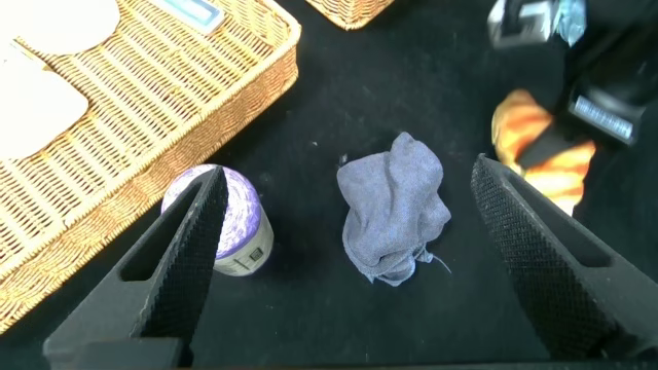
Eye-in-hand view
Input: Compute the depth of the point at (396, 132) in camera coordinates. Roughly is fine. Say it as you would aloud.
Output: thirty-six centimetres
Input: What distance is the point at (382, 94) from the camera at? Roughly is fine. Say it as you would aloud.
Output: thirty-eight centimetres
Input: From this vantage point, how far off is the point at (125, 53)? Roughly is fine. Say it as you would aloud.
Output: thirty-six centimetres
